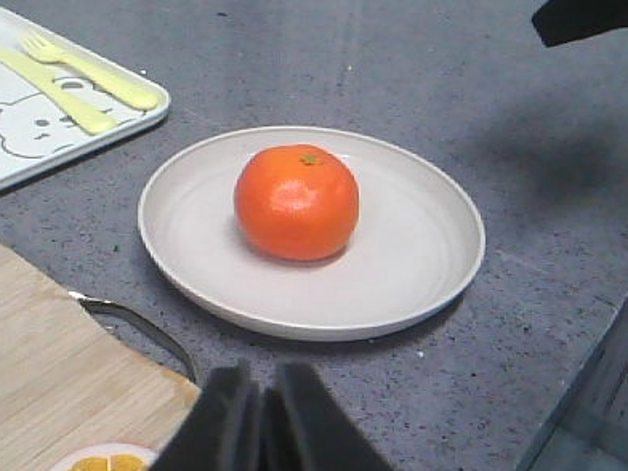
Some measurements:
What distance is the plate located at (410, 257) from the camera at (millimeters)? 467 mm.
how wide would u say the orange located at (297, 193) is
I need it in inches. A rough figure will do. 3 in.
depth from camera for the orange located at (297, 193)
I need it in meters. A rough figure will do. 0.43 m.
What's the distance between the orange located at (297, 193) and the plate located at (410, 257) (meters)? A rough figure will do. 0.09 m.
